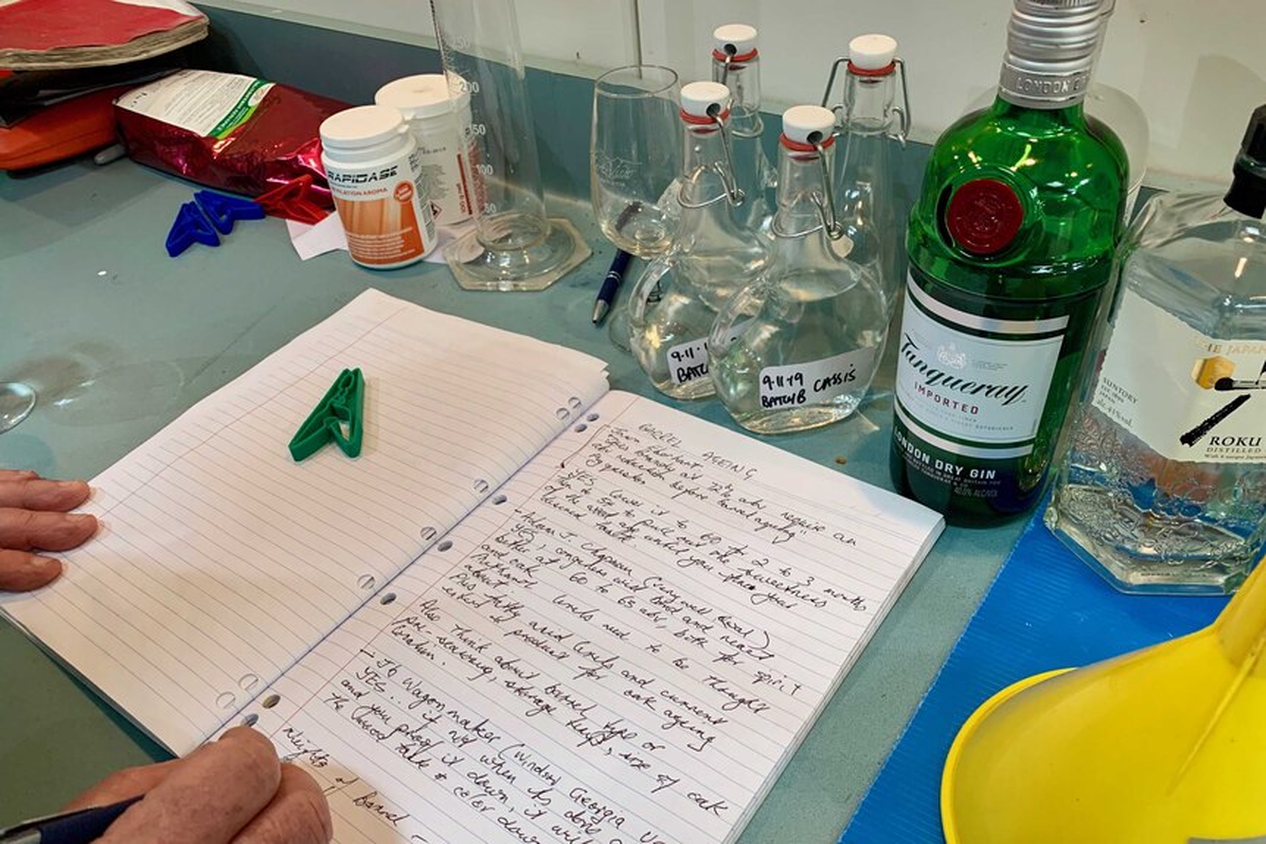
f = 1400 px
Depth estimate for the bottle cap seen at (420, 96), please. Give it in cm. Somewhere near 88.9 centimetres.
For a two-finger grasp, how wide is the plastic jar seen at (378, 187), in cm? It's about 5.5 centimetres across.
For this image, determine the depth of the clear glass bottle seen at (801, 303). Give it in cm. Roughly 71.5 centimetres.
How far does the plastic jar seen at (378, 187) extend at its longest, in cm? My estimate is 10.0 centimetres.
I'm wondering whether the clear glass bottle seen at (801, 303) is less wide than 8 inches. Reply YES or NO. YES
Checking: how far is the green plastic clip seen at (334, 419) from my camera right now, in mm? Looks like 757 millimetres.
